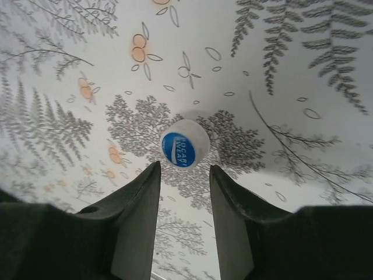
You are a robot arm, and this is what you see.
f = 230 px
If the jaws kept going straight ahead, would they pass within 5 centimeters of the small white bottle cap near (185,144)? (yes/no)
yes

